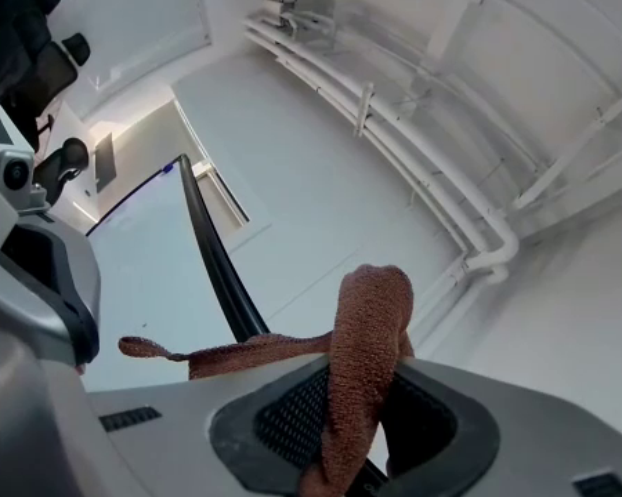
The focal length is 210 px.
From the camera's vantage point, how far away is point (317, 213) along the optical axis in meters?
1.401

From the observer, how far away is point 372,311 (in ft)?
0.287

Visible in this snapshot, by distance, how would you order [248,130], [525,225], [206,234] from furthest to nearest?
[248,130]
[525,225]
[206,234]

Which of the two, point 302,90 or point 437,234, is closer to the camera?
point 437,234

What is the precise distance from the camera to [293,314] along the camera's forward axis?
119.9 cm

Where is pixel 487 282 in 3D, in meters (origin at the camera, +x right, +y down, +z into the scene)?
(1.172, 0.229, 1.078)

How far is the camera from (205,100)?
6.003 feet

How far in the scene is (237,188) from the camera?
148.2cm

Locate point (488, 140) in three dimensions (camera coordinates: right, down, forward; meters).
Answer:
(1.419, -0.941, 1.225)

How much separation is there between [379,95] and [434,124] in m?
0.839

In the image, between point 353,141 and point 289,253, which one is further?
point 353,141

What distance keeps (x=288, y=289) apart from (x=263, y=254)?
0.880 feet

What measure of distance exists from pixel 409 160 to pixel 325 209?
2.134 feet

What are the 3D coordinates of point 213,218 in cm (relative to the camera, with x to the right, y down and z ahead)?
(-76.7, -23.1, 162.3)

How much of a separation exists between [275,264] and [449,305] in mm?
1167

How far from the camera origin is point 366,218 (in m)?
1.378

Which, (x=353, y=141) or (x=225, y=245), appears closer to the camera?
(x=225, y=245)

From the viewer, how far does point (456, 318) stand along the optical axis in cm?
108.2

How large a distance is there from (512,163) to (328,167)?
1.515 metres

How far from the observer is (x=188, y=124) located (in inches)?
70.08

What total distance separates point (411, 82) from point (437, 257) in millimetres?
1635

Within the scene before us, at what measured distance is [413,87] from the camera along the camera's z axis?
1436 millimetres

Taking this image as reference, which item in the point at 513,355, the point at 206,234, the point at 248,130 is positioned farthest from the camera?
the point at 248,130
